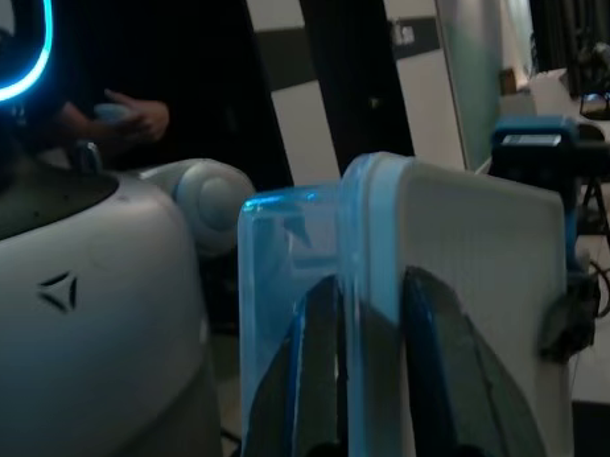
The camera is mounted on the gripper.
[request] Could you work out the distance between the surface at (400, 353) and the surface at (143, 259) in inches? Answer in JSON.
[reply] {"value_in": 11.0}
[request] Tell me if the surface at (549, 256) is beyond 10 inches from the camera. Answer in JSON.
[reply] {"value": false}
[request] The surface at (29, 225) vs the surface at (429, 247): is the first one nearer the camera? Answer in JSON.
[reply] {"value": false}
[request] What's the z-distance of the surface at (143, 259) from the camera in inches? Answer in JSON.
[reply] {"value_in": 13.9}
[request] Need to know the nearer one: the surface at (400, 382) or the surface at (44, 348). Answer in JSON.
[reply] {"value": "surface at (400, 382)"}
